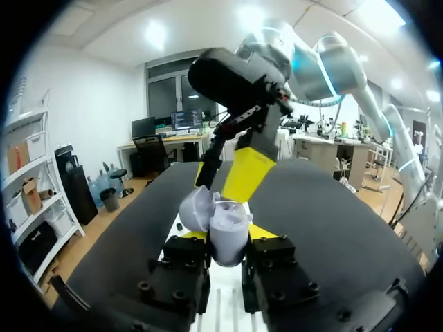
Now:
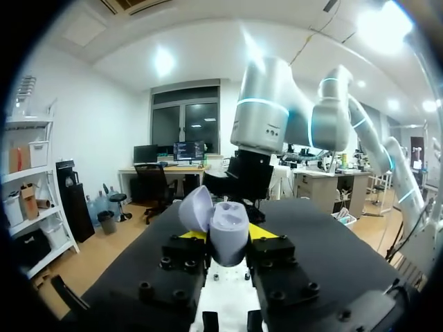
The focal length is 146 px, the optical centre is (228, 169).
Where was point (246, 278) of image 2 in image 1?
hidden
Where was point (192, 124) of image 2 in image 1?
[189, 95]
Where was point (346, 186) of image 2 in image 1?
[346, 155]
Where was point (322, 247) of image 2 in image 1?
[321, 202]
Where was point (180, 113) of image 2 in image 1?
[176, 83]
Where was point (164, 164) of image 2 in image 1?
[162, 136]
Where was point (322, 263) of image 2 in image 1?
[322, 218]
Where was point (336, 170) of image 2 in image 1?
[336, 138]
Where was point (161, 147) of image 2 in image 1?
[159, 119]
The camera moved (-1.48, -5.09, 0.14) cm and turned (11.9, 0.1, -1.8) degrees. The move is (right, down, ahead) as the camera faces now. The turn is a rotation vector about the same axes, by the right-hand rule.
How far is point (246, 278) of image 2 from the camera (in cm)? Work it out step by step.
In image 1: hidden, so can't triangulate
Depth ≈ 21.9 cm
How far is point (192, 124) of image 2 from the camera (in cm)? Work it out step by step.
In image 1: (189, 95)
Lens distortion: too large to triangulate
Depth ≈ 295.2 cm
